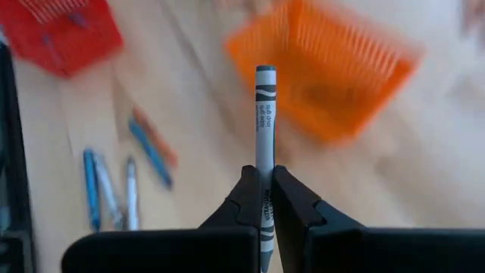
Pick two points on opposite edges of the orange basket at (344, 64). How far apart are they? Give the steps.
True span ≈ 14.7 cm
Opposite edges: (261, 16), (382, 106)
Span in the image = sqrt((382 - 261)^2 + (106 - 16)^2) = 151 px
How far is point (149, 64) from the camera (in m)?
0.31
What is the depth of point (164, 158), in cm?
25.9
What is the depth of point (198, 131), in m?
0.27
